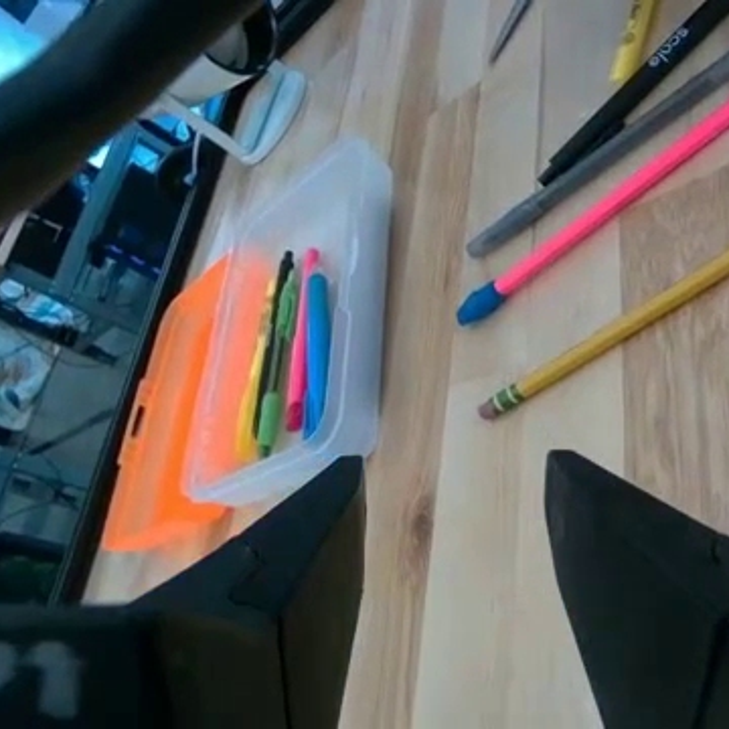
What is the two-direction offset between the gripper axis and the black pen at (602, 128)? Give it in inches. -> You'd move 3.0 inches to the right and 2.3 inches up.
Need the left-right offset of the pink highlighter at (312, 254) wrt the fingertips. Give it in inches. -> About 2.8 inches to the left.
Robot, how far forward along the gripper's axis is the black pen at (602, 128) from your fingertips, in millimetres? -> Looks like 209 millimetres.
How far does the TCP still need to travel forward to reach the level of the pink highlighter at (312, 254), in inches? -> About 13.6 inches.
